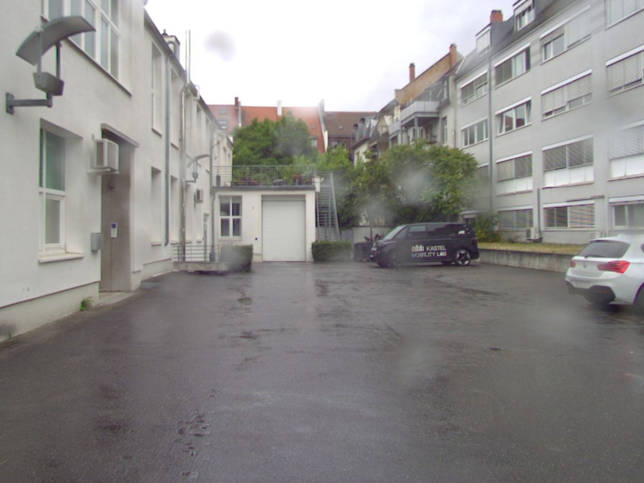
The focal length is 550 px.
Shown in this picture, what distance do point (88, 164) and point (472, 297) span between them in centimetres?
917

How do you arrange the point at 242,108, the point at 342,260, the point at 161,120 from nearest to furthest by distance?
the point at 161,120
the point at 342,260
the point at 242,108

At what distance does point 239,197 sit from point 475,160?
59.7 ft

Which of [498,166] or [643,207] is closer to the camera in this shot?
[643,207]

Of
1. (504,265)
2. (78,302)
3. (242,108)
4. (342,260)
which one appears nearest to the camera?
(78,302)

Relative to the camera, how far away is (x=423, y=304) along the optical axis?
11853 millimetres

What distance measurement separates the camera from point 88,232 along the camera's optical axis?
32.0 ft

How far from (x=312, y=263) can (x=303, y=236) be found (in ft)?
5.59

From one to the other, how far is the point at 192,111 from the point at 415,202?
17.9 metres

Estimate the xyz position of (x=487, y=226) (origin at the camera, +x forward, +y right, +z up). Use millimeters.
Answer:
(38425, 11087, 1044)

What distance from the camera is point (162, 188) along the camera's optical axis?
18.1m

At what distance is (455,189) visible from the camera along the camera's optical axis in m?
34.9

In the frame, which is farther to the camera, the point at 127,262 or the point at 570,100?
the point at 570,100

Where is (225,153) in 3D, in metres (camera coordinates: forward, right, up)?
(37.86, -6.83, 6.09)

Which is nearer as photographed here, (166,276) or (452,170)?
(166,276)

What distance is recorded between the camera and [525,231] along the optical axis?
3328cm

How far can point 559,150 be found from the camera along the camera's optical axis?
31750mm

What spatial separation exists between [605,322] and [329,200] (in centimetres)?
2853

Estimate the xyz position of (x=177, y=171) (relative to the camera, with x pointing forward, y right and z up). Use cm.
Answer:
(2072, -564, 262)

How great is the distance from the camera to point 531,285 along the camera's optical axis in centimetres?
1642

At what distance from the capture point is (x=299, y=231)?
3056 centimetres

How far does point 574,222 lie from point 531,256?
26.6ft

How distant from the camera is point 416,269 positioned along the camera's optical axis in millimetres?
24092
